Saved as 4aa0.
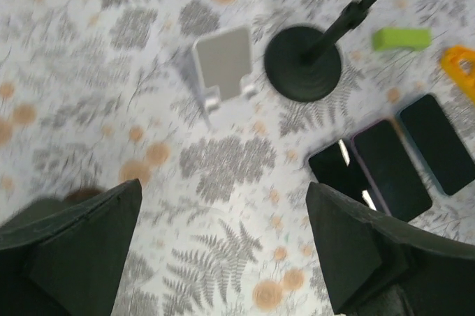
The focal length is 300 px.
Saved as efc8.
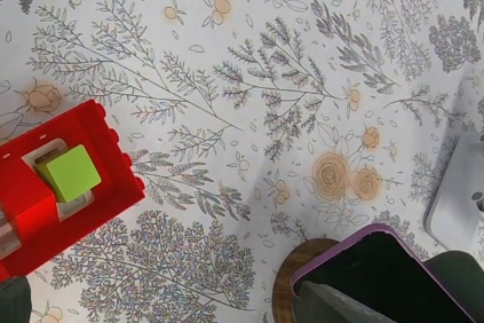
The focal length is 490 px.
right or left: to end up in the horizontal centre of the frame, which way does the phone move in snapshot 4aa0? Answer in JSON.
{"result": "left"}
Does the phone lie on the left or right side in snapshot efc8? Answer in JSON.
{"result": "right"}
